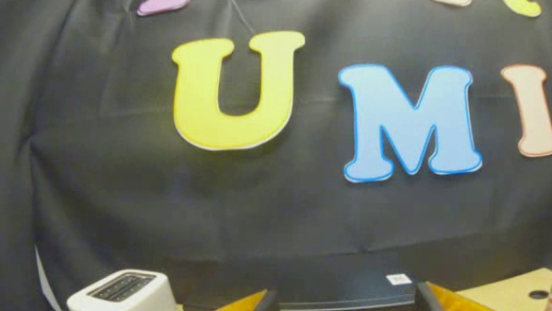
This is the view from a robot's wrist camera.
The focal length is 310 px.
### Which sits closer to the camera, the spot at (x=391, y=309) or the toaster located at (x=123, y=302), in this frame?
The spot at (x=391, y=309).

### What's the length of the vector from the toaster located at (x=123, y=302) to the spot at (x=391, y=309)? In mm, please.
420 millimeters.

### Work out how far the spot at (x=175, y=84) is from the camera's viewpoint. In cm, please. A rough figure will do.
75 centimeters.

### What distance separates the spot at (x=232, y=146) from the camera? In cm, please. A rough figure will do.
71 centimeters.

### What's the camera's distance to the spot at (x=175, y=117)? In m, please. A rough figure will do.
0.73 meters.

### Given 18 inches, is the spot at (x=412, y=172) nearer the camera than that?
No.

